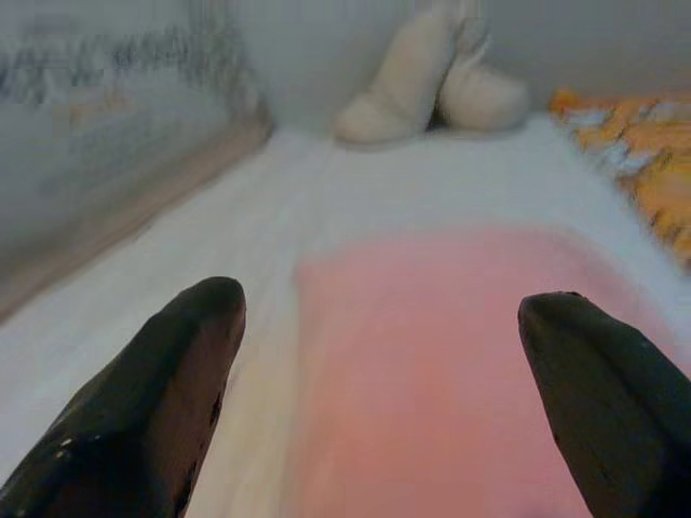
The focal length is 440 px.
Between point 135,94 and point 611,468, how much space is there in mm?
945

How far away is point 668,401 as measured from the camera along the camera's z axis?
62mm

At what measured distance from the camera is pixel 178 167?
917mm

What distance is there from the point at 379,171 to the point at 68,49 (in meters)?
0.56

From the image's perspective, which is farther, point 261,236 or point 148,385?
point 261,236

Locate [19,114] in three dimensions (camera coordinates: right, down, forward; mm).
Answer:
(-462, -204, 619)

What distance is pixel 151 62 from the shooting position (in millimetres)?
874

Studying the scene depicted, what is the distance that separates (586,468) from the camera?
3.06 inches

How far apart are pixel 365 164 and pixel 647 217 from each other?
20.24 inches

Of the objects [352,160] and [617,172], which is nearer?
[617,172]

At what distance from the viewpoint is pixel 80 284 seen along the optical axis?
2.006ft

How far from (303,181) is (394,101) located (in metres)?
0.33

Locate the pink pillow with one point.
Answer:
(454, 367)

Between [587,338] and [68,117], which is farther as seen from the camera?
[68,117]

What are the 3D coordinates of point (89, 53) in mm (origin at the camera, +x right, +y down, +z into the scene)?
(-437, -348, 741)

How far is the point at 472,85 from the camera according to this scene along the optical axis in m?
0.98

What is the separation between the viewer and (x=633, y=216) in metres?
0.60

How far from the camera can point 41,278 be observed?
2.023 feet
